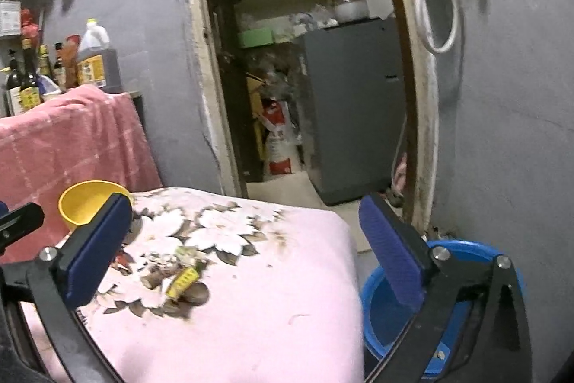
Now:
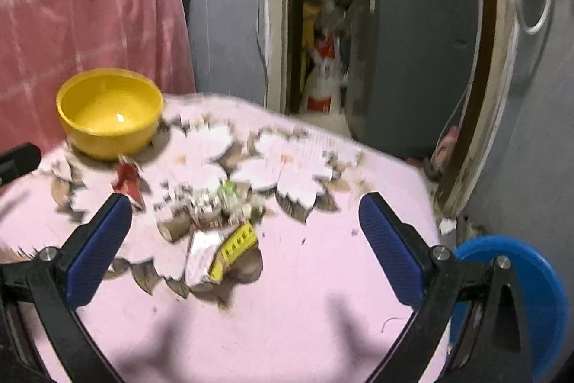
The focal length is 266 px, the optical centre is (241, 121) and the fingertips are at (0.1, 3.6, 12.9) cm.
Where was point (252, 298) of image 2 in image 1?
[204, 313]
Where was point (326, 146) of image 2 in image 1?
[252, 211]
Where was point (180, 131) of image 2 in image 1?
[148, 218]
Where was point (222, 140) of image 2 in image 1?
[177, 220]
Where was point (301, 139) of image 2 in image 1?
[233, 210]
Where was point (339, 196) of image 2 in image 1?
[259, 244]
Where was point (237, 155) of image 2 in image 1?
[188, 229]
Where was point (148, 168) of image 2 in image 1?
[130, 246]
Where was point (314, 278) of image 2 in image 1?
[243, 297]
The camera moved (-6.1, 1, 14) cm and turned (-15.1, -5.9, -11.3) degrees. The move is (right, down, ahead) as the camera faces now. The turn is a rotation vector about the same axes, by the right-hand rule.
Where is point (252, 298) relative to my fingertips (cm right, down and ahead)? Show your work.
In image 1: (204, 313)
Lens distortion: too large to triangulate
Estimated depth ≈ 16.6 cm
Right of the camera ≈ 0.9 cm
Down from the camera ≈ 13.2 cm
Offset = (right, down, depth) − fingertips = (0.9, 13.2, 16.6) − (0.1, 3.6, 12.9) = (0.8, 9.6, 3.7) cm
Would the fingertips close on that exact spot? no
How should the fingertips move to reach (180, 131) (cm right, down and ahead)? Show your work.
In image 1: (148, 218)
Lens distortion: too large to triangulate
Estimated depth ≈ 35.3 cm
Right of the camera = (x − centre x) × depth / focal length = (180 − 241) × 35.3 / 266 = -8.1 cm
Down from the camera = (y − centre y) × depth / focal length = (131 − 121) × 35.3 / 266 = 1.3 cm
Offset = (right, down, depth) − fingertips = (-8.1, 1.3, 35.3) − (0.1, 3.6, 12.9) = (-8.2, -2.3, 22.4) cm
Would the fingertips close on that exact spot? no
